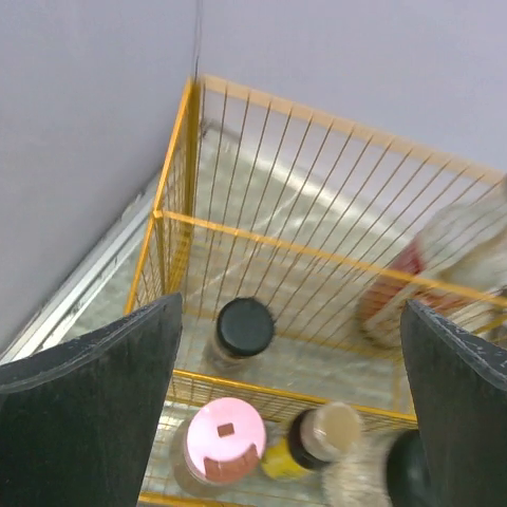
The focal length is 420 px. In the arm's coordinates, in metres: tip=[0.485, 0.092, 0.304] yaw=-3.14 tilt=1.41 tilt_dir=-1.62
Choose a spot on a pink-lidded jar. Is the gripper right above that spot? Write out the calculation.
Pink-lidded jar: pixel (218, 446)
Spot straight below the gripper: (236, 382)
Gap right in the image ≈ -0.007 m
Gap up in the image ≈ -0.037 m
Image right, in the arm's axes = (cos(yaw), sin(yaw)) = (cos(-3.14), sin(-3.14)) = (-1.000, -0.002)
Image up, in the arm's axes = (-sin(yaw), cos(yaw)) = (0.002, -1.000)
Move = gap right · image right + gap up · image up = -0.007 · (-1.000, -0.002) + (-0.037) · (0.002, -1.000) = (0.007, 0.037) m
New position = tip + move = (0.485, 0.092) + (0.007, 0.037) = (0.492, 0.129) m
Distance to move = √(0.007² + 0.037²) = 0.038 m
Lined up (within 0.02 m)? 0.038 ≥ 0.02, so no
